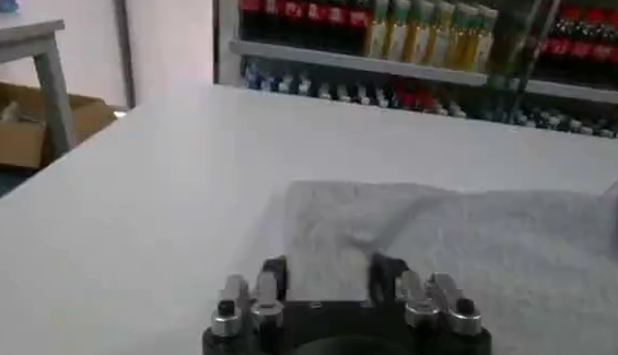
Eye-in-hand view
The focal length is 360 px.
Query: camera to point (249, 62) distance pls
Answer in centimeters.
Result: around 150.1cm
Query: Checking: how far is point (77, 234) from my camera right now, in centimeters?
Result: around 23.6cm
Query: please estimate depth for point (79, 165)
Answer in centimeters.
Result: around 30.7cm
